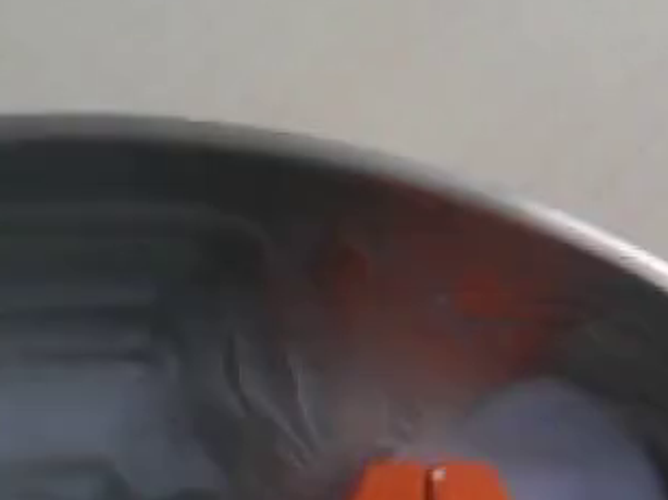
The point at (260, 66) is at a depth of 135 millimetres.
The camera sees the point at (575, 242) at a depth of 129 millimetres.
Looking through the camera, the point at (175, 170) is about 121 millimetres away.
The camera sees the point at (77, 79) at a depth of 133 millimetres.
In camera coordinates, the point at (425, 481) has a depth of 109 millimetres.
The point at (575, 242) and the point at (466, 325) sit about 17 millimetres from each other.
